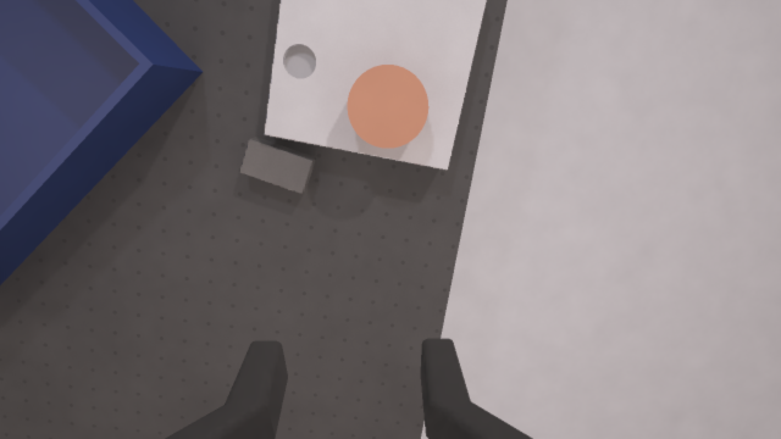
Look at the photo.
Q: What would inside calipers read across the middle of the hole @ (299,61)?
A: 2.0 cm
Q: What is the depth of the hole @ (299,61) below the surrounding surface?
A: 0.6 cm
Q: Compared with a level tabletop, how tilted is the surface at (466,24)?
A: 0 degrees
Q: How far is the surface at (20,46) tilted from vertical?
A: 90 degrees
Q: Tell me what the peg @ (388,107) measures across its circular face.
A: 4.5 cm
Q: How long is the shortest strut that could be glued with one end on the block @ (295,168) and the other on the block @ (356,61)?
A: 0.7 cm
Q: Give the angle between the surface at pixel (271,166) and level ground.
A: 0 degrees
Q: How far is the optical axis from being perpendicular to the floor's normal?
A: 75 degrees
